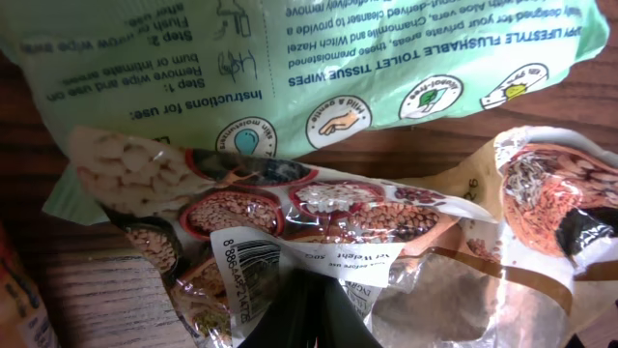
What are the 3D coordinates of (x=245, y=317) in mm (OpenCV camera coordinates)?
(-18, 40, 89)

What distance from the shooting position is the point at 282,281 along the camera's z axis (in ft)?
0.286

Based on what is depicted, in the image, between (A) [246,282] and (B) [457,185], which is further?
(B) [457,185]

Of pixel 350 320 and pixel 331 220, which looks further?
pixel 331 220

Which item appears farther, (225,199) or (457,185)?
(457,185)

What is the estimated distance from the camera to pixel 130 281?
0.087m

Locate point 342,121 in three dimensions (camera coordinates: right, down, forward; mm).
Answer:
(8, -14, 82)

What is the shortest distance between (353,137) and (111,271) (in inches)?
3.03

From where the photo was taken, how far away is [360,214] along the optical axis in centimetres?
8.6

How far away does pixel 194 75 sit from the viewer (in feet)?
0.229

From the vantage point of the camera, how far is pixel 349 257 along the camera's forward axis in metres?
0.086

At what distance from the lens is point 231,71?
7.1 centimetres

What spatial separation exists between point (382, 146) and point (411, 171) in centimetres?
1.6

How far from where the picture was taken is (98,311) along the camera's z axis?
87 mm

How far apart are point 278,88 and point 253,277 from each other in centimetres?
5.1

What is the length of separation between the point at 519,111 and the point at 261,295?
0.109 metres

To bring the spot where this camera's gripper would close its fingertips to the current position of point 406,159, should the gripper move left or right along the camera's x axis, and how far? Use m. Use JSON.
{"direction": "right", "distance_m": 0.032}

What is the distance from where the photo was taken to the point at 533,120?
0.117 m

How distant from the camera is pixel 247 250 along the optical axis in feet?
0.272

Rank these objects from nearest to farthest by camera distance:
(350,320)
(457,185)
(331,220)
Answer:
(350,320) → (331,220) → (457,185)

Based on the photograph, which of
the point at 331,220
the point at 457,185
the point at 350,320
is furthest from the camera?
the point at 457,185

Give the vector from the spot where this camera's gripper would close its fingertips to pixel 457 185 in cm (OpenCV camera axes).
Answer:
(5.1, -3.0, 1.1)

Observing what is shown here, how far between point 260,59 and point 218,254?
0.050m

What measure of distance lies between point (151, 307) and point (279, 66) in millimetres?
78

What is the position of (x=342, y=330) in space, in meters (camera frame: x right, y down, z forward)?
(0.006, 0.030, 0.060)

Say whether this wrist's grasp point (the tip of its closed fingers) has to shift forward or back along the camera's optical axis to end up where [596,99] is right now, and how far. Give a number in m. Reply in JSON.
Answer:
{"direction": "forward", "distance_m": 0.030}

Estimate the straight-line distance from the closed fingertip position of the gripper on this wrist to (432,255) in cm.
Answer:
4.6
